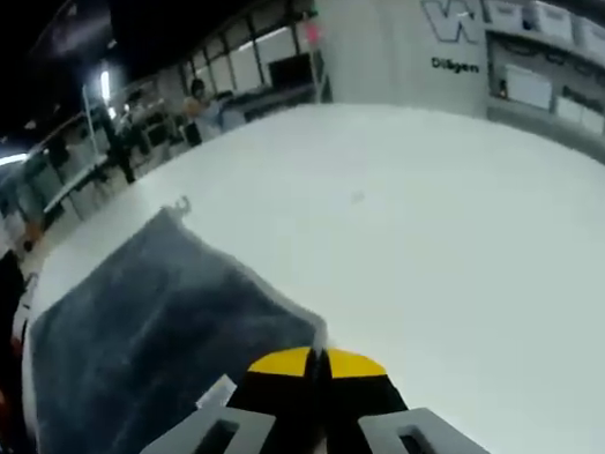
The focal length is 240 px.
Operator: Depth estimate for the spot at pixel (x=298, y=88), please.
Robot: about 92.0 in
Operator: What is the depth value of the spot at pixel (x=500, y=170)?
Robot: about 11.4 in
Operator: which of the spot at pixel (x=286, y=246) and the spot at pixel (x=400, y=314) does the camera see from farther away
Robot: the spot at pixel (x=286, y=246)
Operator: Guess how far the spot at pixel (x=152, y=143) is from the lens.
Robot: about 153.0 in
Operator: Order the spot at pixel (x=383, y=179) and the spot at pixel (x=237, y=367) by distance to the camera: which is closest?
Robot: the spot at pixel (x=237, y=367)
